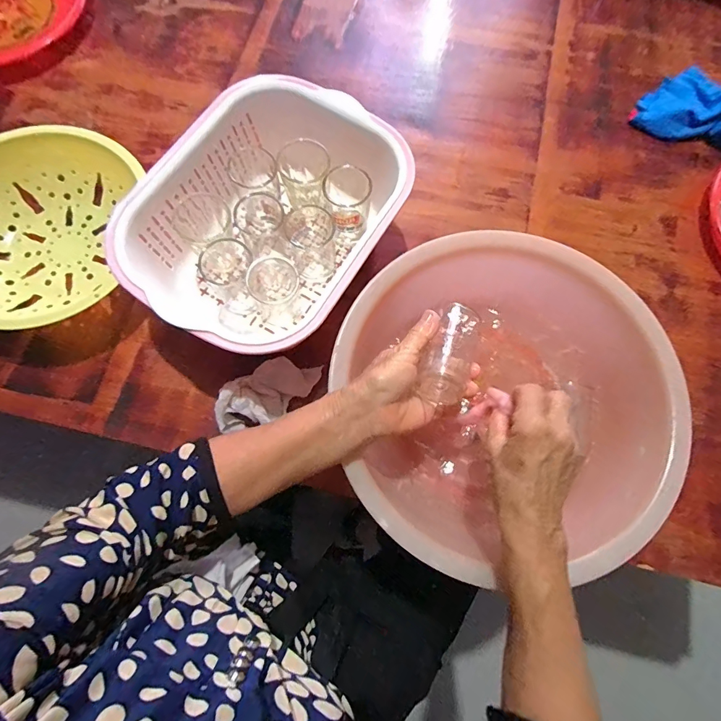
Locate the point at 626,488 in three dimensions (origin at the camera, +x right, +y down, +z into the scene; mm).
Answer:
(252, 121, 383)

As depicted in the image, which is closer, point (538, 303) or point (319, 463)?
point (319, 463)

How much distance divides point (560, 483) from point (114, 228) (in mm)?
462

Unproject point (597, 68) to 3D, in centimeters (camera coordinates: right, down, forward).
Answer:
(37.0, -45.6, 63.2)

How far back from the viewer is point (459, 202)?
0.557 metres

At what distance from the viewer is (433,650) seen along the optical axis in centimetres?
49.2

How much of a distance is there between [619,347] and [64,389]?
0.624 meters

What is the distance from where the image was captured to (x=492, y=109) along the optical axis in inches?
23.88

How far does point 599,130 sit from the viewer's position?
59.7 cm

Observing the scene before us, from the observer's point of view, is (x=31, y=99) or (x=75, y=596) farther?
(x=31, y=99)

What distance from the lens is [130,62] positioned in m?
0.607

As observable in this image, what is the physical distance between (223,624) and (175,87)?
0.684 metres

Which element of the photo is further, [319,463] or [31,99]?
[31,99]

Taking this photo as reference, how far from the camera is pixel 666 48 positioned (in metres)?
0.646

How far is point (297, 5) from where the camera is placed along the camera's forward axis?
64.4cm

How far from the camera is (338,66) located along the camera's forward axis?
617 millimetres

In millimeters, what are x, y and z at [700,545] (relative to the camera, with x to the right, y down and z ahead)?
(368, 201, 438)

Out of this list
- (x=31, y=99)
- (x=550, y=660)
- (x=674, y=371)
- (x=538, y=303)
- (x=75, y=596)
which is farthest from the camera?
(x=31, y=99)

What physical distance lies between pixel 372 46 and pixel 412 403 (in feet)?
1.937

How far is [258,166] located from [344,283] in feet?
0.794

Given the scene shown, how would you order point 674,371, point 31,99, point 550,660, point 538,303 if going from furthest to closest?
point 31,99, point 538,303, point 674,371, point 550,660

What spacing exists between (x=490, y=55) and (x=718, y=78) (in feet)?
1.130

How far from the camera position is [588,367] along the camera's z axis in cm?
46.1
